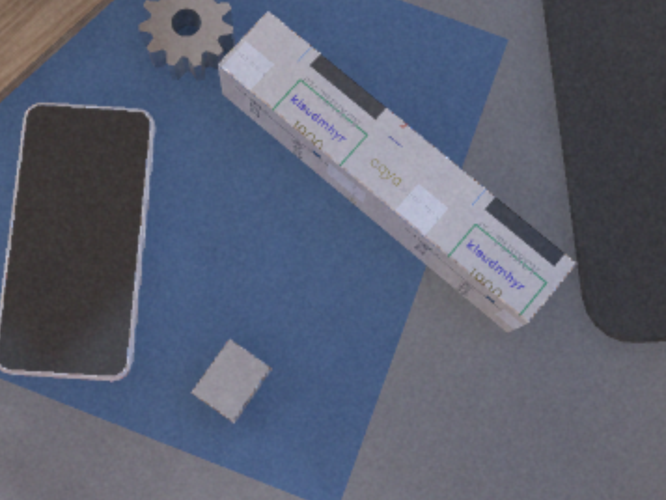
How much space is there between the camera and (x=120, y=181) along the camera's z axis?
0.498 meters

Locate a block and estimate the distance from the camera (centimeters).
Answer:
[232, 381], 46.9 centimeters

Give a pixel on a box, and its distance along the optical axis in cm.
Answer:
(392,174), 46.9 cm

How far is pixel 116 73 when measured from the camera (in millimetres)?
518

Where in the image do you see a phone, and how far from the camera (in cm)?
(75,243), 49.1 cm

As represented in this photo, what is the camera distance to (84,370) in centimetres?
47.9

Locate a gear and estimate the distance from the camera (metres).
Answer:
(187, 13), 0.511 metres

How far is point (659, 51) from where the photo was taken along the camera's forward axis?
52.6cm
